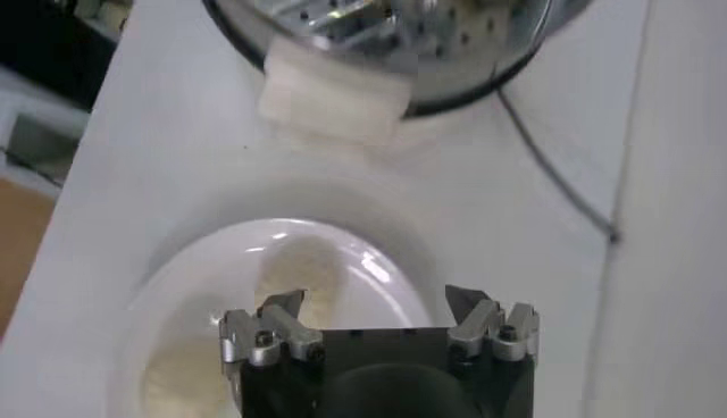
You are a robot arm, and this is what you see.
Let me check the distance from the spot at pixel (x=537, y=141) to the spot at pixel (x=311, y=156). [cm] 26.9 centimeters
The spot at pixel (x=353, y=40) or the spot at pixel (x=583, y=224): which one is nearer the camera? the spot at pixel (x=353, y=40)
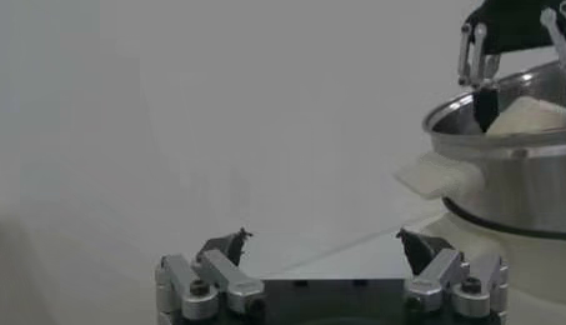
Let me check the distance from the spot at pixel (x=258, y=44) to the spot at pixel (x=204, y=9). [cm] 9.6 centimeters
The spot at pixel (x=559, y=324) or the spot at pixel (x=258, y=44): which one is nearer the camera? the spot at pixel (x=559, y=324)
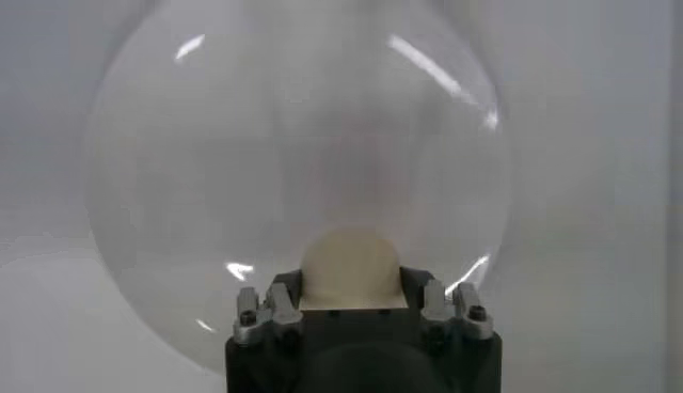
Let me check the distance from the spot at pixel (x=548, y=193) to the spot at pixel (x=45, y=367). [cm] 42.9 centimeters
